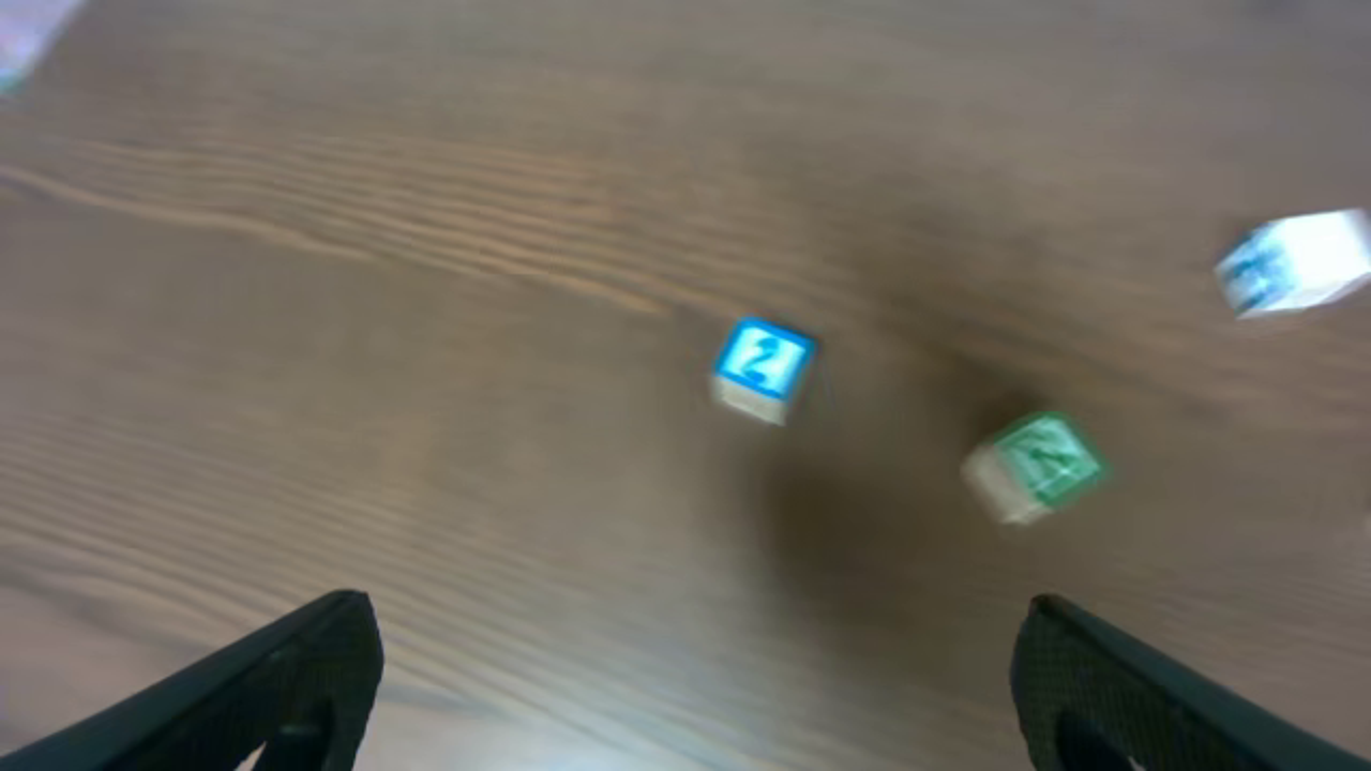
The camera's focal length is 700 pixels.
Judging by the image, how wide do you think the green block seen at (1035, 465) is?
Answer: It's about 4.5cm across.
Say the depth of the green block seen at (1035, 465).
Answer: The camera is 25.4cm from the green block seen at (1035, 465).
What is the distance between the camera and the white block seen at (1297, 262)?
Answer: I'd estimate 27.5cm.
